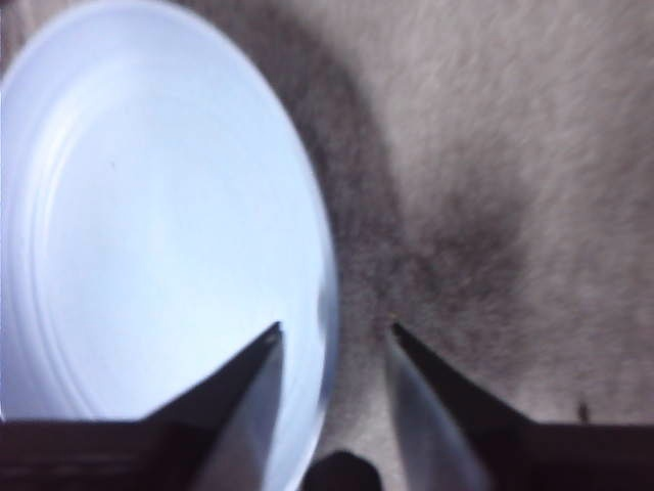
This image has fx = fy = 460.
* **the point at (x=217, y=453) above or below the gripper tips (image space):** below
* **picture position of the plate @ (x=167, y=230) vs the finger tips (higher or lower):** higher
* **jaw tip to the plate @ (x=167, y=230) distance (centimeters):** 9.5
